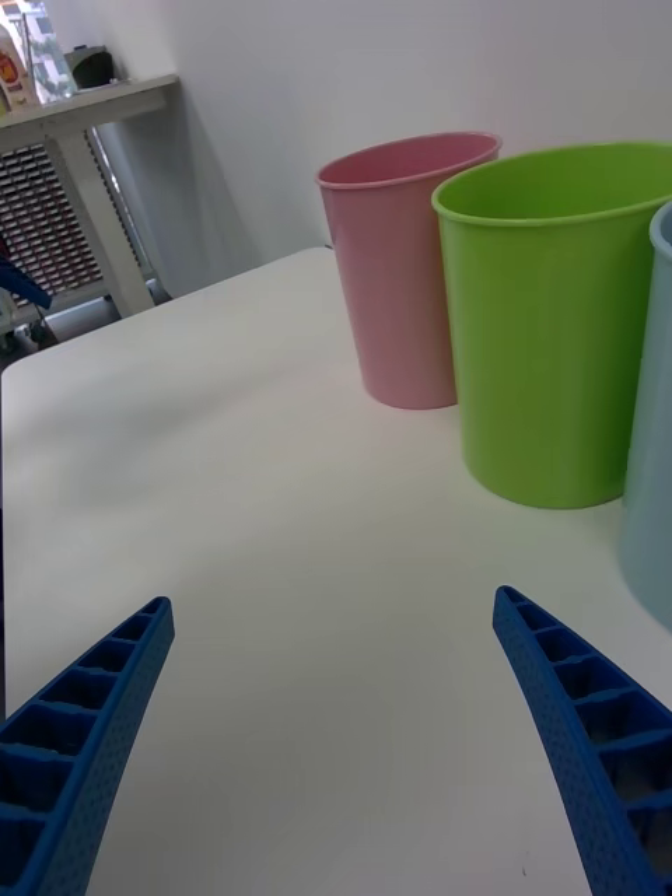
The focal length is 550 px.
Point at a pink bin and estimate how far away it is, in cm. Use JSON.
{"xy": [406, 268], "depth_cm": 46.2}
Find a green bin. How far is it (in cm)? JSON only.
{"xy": [553, 324], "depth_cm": 33.2}
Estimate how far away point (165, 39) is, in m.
1.30
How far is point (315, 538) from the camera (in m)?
0.45
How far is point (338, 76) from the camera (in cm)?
77.3
